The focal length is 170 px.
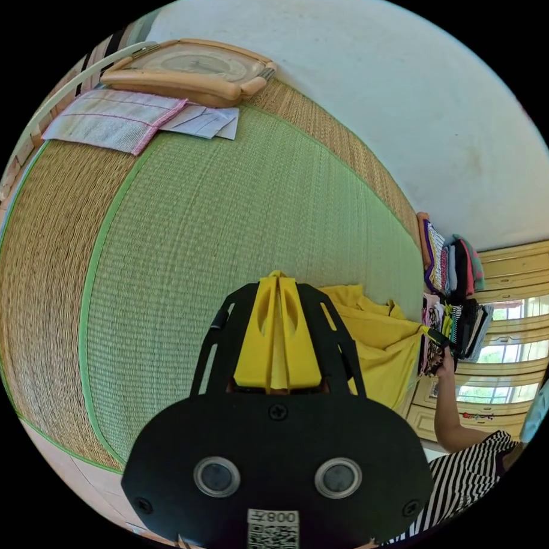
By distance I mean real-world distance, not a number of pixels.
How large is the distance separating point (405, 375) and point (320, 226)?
27.13 inches

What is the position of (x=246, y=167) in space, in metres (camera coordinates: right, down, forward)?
(-0.050, -0.194, 0.269)

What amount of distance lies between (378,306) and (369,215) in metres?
0.28

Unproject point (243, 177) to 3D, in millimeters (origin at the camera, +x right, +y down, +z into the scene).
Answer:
(-53, -168, 263)

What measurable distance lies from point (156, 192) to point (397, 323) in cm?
68.6

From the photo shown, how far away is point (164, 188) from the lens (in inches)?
7.74

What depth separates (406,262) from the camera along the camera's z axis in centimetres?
61.9

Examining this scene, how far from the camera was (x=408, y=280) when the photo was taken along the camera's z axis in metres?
0.61

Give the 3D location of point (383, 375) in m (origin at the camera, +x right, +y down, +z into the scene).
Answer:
(0.352, 0.321, 0.412)

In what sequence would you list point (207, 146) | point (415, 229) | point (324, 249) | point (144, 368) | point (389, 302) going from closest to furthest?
point (144, 368) < point (207, 146) < point (324, 249) < point (389, 302) < point (415, 229)

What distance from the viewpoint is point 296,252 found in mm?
298

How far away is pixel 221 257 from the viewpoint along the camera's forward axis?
0.758ft

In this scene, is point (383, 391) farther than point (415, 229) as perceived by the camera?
No

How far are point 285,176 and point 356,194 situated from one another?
0.26 meters

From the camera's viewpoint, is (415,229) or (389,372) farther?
(415,229)

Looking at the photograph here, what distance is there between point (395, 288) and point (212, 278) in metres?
0.60

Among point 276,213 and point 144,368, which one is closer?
point 144,368

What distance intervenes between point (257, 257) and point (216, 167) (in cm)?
16.8

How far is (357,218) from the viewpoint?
0.42m

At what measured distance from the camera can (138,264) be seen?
17.3 cm

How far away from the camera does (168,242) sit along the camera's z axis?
0.20m

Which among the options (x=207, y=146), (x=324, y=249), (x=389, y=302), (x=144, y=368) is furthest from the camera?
(x=389, y=302)

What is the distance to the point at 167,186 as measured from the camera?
0.20m
